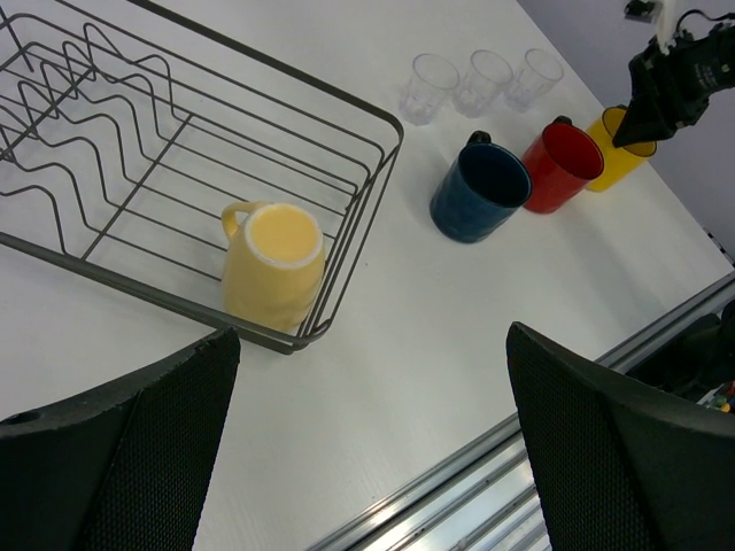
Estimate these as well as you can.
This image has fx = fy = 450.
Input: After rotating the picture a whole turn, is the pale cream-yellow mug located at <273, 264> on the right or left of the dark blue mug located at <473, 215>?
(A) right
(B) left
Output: (B)
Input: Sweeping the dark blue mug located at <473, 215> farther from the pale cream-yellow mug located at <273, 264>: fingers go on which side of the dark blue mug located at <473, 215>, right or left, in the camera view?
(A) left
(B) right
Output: (A)
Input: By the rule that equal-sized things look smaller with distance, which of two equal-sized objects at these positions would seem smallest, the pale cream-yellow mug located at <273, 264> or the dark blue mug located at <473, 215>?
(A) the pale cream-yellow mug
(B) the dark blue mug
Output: (B)
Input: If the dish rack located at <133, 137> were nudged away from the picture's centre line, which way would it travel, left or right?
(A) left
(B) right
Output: (A)
